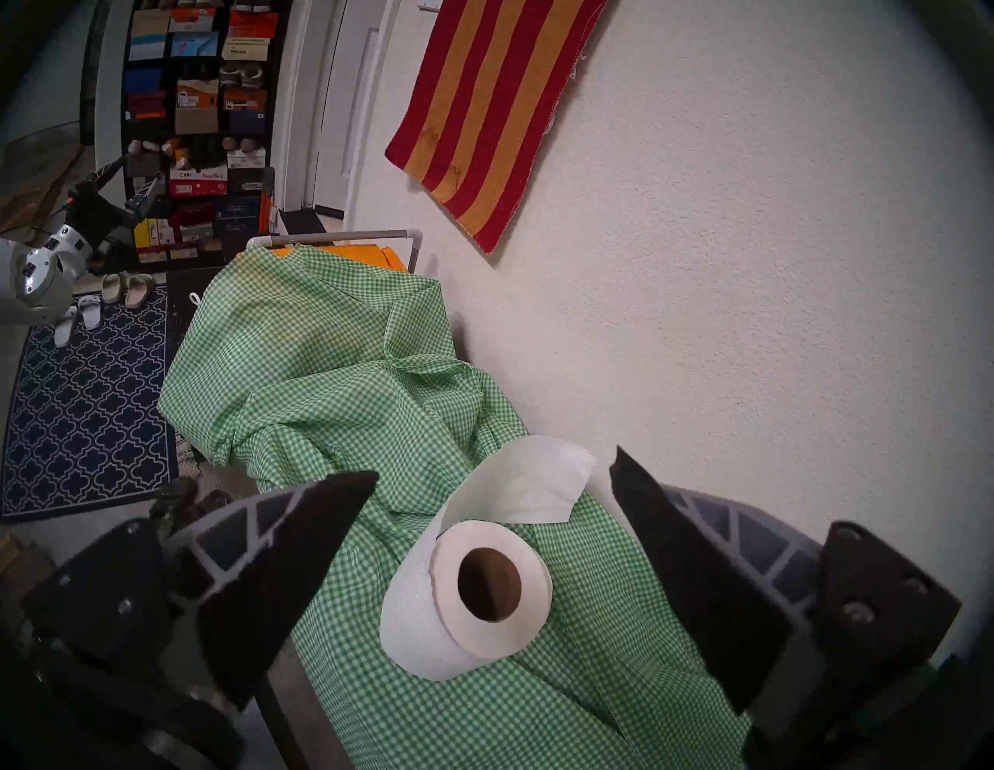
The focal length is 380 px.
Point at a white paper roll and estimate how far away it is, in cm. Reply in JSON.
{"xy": [447, 624], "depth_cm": 20.3}
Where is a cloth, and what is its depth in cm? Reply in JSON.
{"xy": [315, 365], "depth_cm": 44.1}
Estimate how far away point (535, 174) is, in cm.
48.3
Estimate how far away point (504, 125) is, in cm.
49.9
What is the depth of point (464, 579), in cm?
27.3
